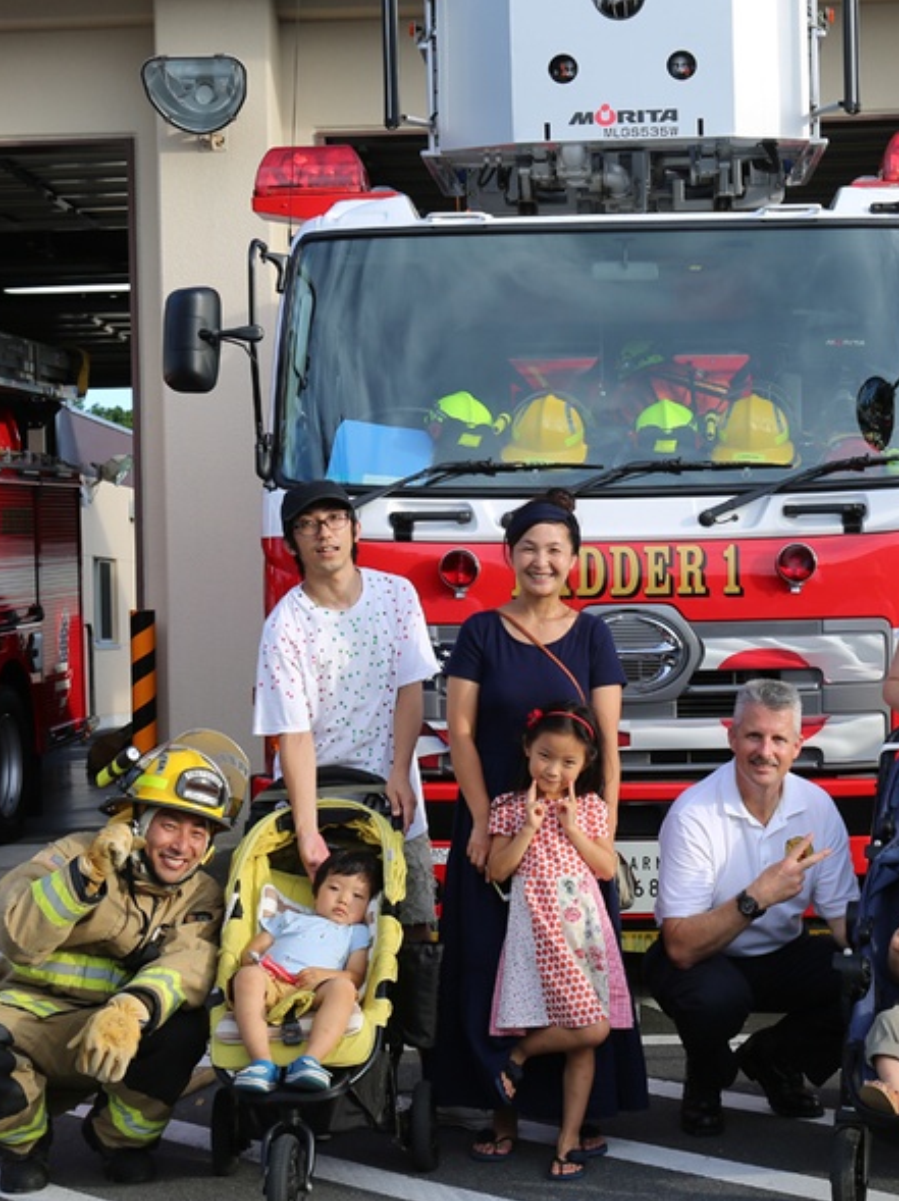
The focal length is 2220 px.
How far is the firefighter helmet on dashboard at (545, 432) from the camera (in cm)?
755.5
